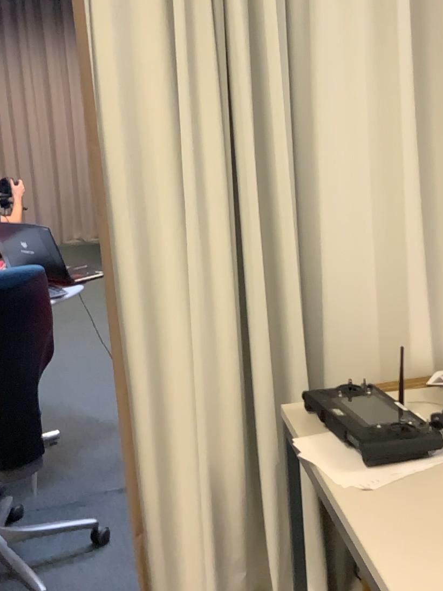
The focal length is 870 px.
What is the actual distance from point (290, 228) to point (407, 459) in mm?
679

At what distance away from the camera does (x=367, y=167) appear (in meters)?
2.13

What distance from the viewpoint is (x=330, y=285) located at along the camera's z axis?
85.4 inches

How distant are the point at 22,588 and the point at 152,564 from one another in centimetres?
54

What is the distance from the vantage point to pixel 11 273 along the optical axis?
251 cm

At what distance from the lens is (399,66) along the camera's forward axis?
82.9 inches

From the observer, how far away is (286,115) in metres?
2.07

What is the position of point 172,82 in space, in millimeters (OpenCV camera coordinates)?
(-113, -492, 1980)

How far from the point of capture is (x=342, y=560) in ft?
7.60

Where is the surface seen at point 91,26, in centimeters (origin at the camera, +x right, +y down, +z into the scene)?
(-29, -61, 193)

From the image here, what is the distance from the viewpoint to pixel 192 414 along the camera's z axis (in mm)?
2181

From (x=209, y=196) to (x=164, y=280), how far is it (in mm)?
235

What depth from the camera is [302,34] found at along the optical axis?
6.65 ft

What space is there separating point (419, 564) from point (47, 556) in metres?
1.79

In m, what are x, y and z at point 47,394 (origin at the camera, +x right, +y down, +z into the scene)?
(-0.85, 0.48, 4.29)

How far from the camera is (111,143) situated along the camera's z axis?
2009mm
